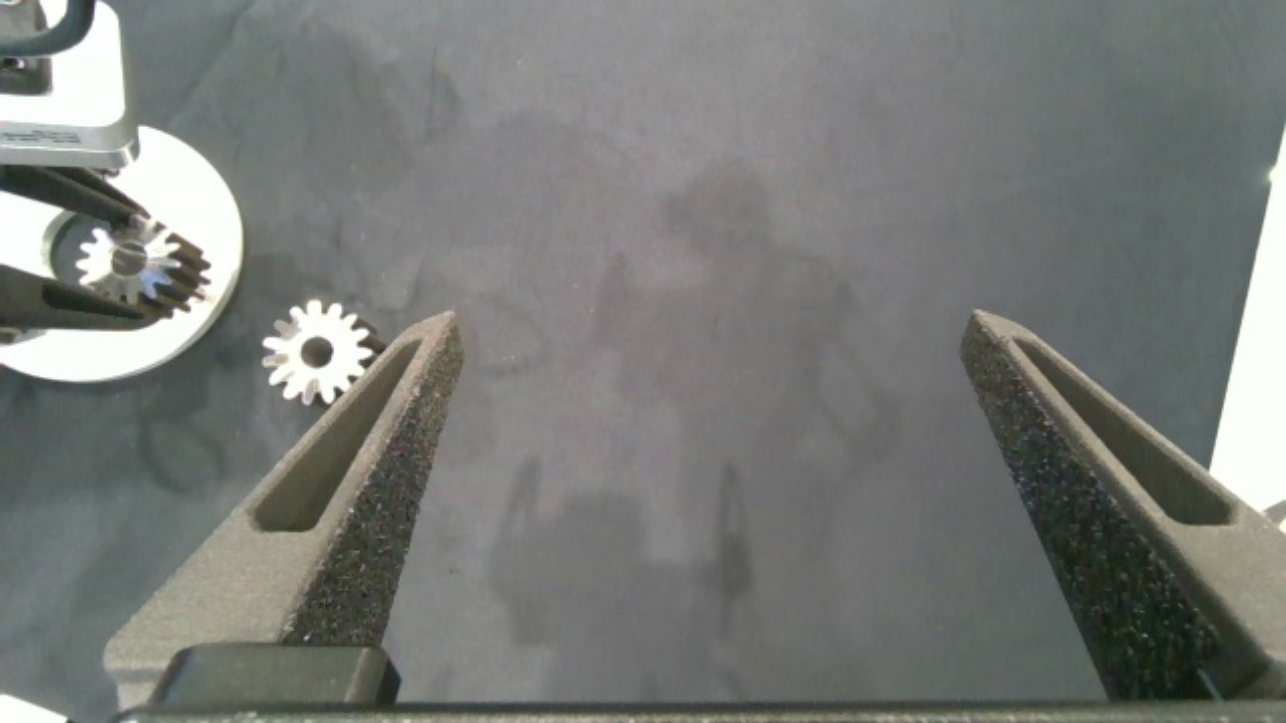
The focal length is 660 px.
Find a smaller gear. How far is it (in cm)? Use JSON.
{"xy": [324, 348], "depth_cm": 32.9}
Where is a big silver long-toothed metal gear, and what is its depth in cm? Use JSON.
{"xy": [141, 264], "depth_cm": 30.2}
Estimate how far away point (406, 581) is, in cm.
32.8
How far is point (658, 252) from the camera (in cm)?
36.8
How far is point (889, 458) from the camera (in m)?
0.360
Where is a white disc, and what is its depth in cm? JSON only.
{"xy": [171, 179], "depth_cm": 34.1}
